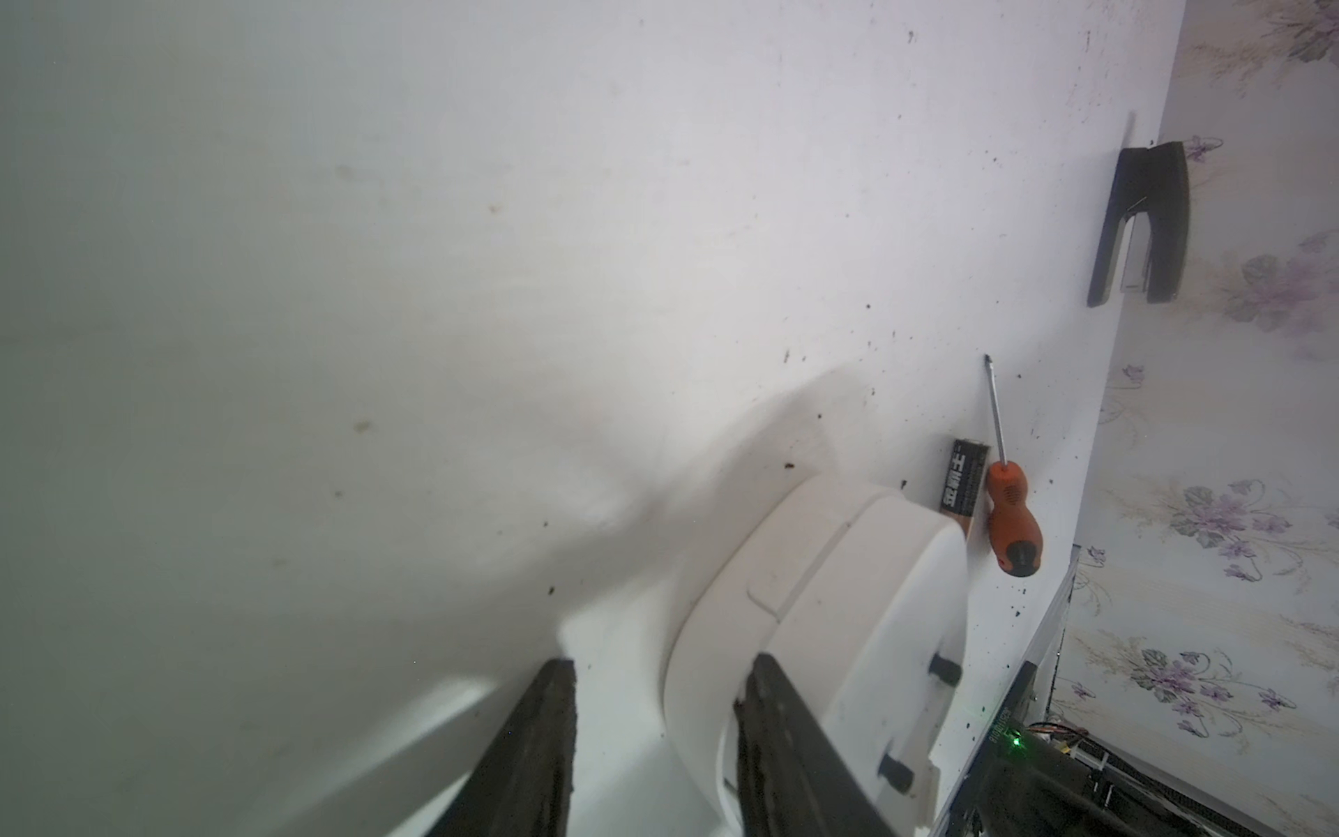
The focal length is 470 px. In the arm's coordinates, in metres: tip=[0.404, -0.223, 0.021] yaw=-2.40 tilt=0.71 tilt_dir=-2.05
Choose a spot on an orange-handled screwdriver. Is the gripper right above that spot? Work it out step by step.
Orange-handled screwdriver: pixel (1015, 533)
Spot straight below the gripper: (623, 640)
Error right in the picture: about 0.272 m
Error up in the picture: about -0.062 m (measured in the arm's xy plane; from this camera angle, the point appears above the landing spot)
Picture right, in the arm's axes = (cos(yaw), sin(yaw)) = (cos(-2.40), sin(-2.40)) = (-0.737, -0.675)
Picture up, in the arm's axes = (-sin(yaw), cos(yaw)) = (0.675, -0.737)
Move = error right * picture right + error up * picture up = 0.272 * (-0.737, -0.675) + (-0.062) * (0.675, -0.737) = (-0.242, -0.138) m
New position = tip + move = (0.404, -0.223) + (-0.242, -0.138) = (0.162, -0.361) m
Distance to move = sqrt((-0.242)^2 + (-0.138)^2) = 0.279 m
Lined up (within 0.02 m)? 0.279 >= 0.02, so no
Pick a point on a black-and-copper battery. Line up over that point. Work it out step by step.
Black-and-copper battery: pixel (964, 475)
Spot straight below the gripper: (623, 640)
Error right in the picture: about 0.188 m
Error up in the picture: about -0.008 m (measured in the arm's xy plane; from this camera angle, the point appears above the landing spot)
Picture right, in the arm's axes = (cos(yaw), sin(yaw)) = (cos(-2.40), sin(-2.40)) = (-0.737, -0.675)
Picture up, in the arm's axes = (-sin(yaw), cos(yaw)) = (0.675, -0.737)
Move = error right * picture right + error up * picture up = 0.188 * (-0.737, -0.675) + (-0.008) * (0.675, -0.737) = (-0.144, -0.121) m
New position = tip + move = (0.404, -0.223) + (-0.144, -0.121) = (0.260, -0.344) m
Distance to move = sqrt((-0.144)^2 + (-0.121)^2) = 0.188 m
Lined up before moving (within 0.02 m)? 0.188 >= 0.02, so no
